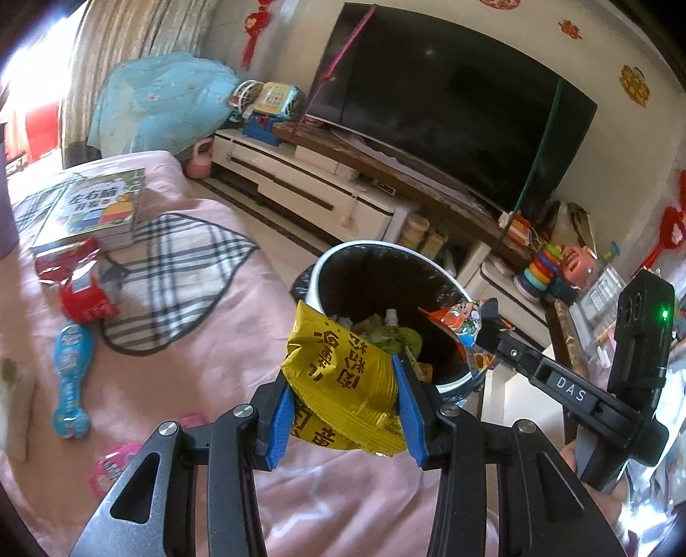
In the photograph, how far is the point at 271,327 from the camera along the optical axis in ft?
0.712

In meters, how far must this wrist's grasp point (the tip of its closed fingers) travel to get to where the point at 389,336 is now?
0.240

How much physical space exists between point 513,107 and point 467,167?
1.172 ft

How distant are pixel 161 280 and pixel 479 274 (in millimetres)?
1013

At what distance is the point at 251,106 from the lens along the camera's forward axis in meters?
1.141

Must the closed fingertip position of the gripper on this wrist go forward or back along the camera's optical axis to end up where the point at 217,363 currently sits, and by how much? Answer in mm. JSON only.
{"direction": "forward", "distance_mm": 52}

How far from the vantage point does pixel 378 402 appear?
0.092 m

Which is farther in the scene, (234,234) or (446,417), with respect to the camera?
(234,234)

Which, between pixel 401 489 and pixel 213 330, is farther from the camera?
pixel 213 330

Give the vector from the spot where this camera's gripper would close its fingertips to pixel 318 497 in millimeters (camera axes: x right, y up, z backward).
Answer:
(-18, -99, -5)

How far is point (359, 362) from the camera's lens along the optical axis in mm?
100

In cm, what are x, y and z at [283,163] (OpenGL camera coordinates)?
(-29.3, 60.2, -109.4)

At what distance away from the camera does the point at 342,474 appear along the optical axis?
0.152m

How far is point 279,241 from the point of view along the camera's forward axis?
3.722 feet

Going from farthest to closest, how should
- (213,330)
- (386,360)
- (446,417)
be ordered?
(213,330) > (386,360) > (446,417)

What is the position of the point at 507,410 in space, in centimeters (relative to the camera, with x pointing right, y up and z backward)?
(53.2, -38.5, -70.1)

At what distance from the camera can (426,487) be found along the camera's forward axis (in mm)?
155

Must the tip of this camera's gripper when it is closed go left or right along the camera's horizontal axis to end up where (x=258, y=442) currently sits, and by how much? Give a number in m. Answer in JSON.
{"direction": "left", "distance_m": 0.025}

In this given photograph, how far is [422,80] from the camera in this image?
0.817m

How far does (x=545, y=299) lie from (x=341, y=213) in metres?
0.939

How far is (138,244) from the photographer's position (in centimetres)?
22.9

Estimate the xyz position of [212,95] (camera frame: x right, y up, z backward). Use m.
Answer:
(-0.758, 1.122, -1.034)

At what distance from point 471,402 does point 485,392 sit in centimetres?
6.4

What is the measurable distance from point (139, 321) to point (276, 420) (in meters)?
0.191

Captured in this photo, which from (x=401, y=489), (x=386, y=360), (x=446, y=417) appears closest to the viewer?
(x=446, y=417)

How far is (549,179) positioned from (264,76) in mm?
1658
